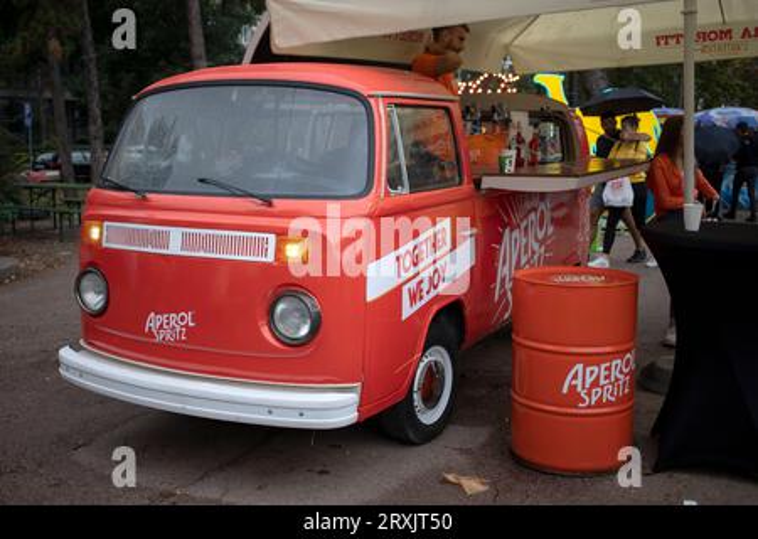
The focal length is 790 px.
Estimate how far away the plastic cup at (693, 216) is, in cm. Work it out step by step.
Opposite edges: (694, 200), (693, 231)
Physical size ~ 17.2 cm
Size in the image = sqrt((694 - 693)**2 + (231 - 200)**2) = 31 px
Depth = focal length * physical size / size in the image = 790 * 17.2 / 31 = 438.3 cm
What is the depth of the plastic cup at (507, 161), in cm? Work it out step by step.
Opposite edges: (507, 148), (507, 173)
Physical size ~ 17.4 cm
Size in the image = 173 - 148 = 25 px
Depth = focal length * physical size / size in the image = 790 * 17.4 / 25 = 549.8 cm
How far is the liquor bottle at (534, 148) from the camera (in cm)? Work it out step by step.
Opposite edges: (534, 130), (534, 166)
Physical size ~ 28.9 cm
Size in the image = 166 - 130 = 36 px
Depth = focal length * physical size / size in the image = 790 * 28.9 / 36 = 634.2 cm
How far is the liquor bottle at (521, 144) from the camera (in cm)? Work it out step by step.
Opposite edges: (520, 122), (520, 167)
Physical size ~ 34.4 cm
Size in the image = 167 - 122 = 45 px
Depth = focal length * physical size / size in the image = 790 * 34.4 / 45 = 603.9 cm
